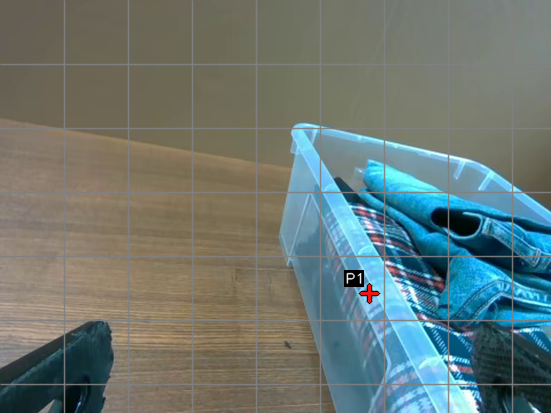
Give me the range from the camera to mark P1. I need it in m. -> 0.217 meters
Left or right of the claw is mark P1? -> right
